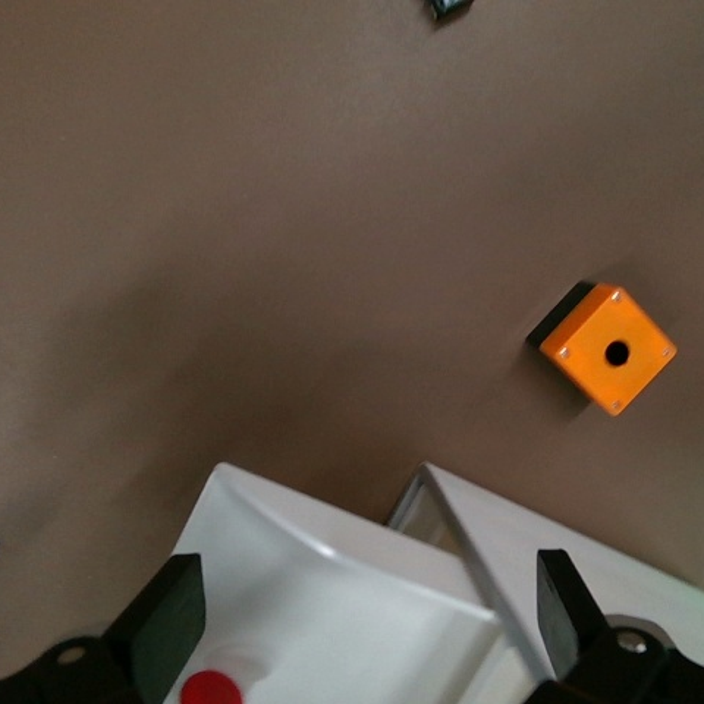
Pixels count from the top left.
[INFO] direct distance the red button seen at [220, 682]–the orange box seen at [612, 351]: 14.0 inches.
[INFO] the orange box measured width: 3.8 inches.
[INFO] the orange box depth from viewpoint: 17.6 inches.
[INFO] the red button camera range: 13.3 inches.
